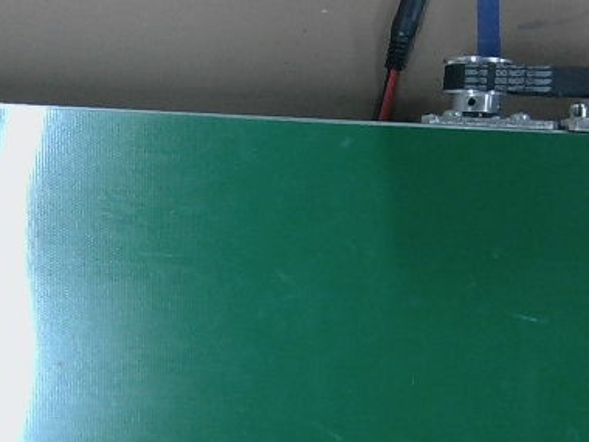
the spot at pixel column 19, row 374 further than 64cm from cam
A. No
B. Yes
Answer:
A
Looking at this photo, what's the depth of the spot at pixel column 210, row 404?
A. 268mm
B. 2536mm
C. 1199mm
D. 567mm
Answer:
A
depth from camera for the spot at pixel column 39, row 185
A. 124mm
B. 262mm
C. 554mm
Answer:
B
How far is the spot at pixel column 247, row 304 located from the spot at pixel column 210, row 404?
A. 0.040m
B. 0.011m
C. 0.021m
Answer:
A
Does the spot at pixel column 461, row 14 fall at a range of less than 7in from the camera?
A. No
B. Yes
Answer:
A
